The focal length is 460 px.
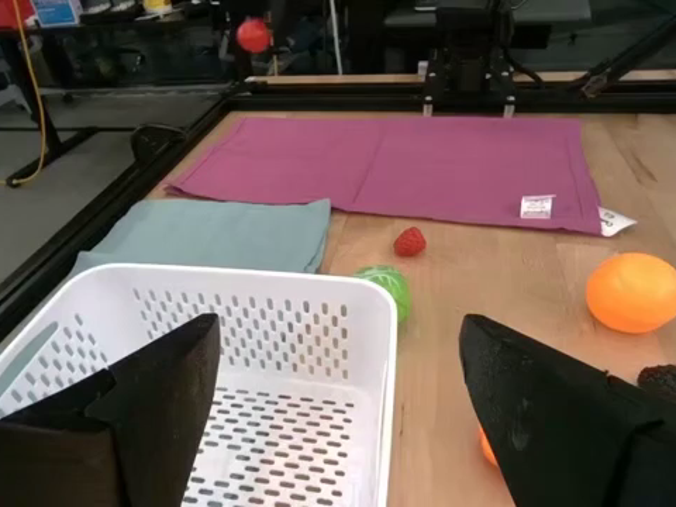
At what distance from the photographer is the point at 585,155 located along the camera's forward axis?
0.541 meters

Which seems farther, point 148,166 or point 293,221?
point 148,166

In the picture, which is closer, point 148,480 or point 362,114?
point 148,480

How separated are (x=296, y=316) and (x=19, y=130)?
12.218ft

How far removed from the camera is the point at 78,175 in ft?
8.024

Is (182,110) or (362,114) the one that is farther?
(182,110)

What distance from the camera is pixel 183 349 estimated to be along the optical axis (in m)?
0.081

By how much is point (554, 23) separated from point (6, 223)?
2.372 metres

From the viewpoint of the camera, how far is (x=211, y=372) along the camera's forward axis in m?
0.097

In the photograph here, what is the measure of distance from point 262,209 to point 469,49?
0.374 meters

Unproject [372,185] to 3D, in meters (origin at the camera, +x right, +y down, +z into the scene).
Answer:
(0.036, -0.075, 0.504)

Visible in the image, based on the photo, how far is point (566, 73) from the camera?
68.9 centimetres

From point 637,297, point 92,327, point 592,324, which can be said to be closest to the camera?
point 92,327

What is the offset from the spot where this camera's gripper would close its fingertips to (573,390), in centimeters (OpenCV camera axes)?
(3.4, 0.1, -3.9)

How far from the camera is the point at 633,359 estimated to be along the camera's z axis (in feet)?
1.021

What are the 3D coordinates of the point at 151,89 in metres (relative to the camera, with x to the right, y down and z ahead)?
(-1.486, -1.305, 3.510)

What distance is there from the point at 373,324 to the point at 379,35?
0.850 meters

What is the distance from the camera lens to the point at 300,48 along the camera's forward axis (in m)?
2.749

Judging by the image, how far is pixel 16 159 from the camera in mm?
2675

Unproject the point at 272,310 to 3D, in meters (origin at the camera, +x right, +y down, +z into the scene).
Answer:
(-0.040, 0.034, 0.271)

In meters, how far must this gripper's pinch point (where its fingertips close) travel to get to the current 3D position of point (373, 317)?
0.148

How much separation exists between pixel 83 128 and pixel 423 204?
315.0cm

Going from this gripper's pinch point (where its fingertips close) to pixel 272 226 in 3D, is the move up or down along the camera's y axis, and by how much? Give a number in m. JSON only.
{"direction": "up", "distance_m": 0.047}

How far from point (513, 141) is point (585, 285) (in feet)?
0.833

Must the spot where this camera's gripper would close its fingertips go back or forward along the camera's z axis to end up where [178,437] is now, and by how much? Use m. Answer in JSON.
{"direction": "back", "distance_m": 0.032}

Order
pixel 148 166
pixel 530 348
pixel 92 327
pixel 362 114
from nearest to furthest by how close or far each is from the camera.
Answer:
pixel 530 348, pixel 92 327, pixel 148 166, pixel 362 114

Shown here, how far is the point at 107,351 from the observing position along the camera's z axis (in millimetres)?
285
